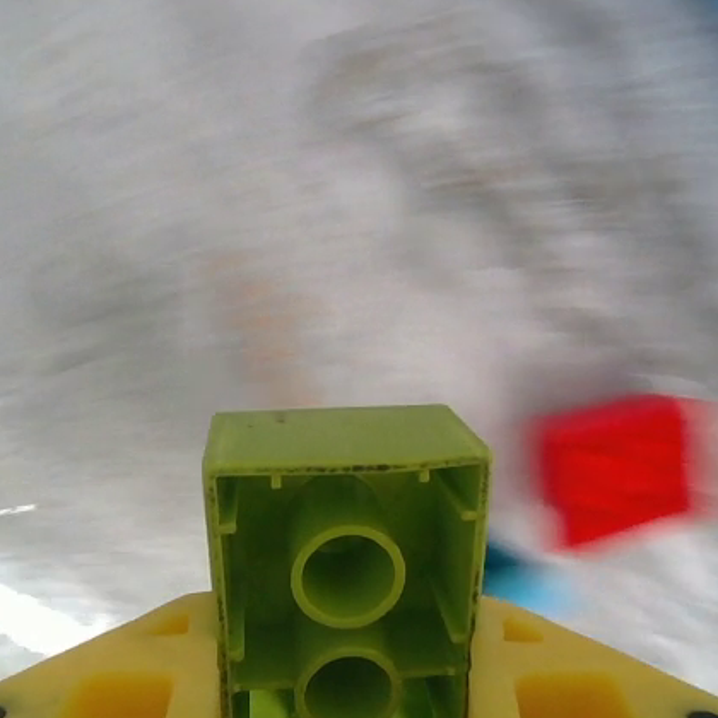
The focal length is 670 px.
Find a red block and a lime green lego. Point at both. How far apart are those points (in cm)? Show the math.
Red block: pixel (619, 469), depth ≈ 17.1 cm
Lime green lego: pixel (349, 512), depth ≈ 6.4 cm
Difference across the image ≈ 7.2 cm
Depth difference = 17.1 − 6.4 = 10.7 cm
Distance = √(difference across the image² + depth difference²) = √(7.2² + 10.7²) = 12.9 cm
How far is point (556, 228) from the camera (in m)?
0.183
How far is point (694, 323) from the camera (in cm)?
20.2
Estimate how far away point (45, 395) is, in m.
0.149
